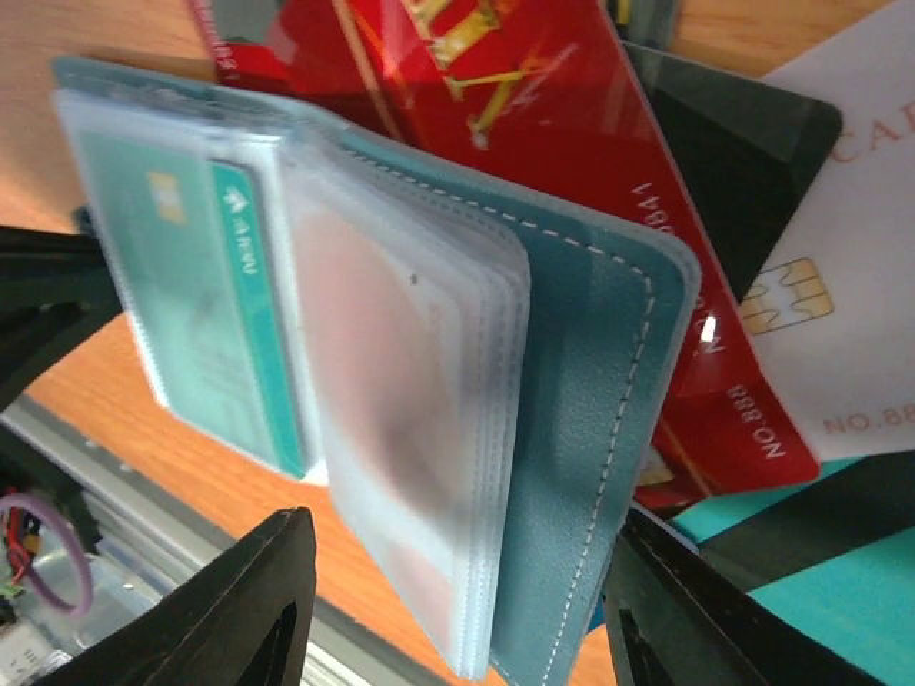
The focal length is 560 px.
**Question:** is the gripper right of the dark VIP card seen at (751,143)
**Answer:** no

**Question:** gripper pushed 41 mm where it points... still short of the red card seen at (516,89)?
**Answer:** no

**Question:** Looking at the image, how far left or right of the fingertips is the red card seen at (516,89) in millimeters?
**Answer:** right by 8

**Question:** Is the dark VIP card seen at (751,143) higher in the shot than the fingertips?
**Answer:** yes

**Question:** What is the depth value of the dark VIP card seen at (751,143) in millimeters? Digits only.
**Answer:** 71

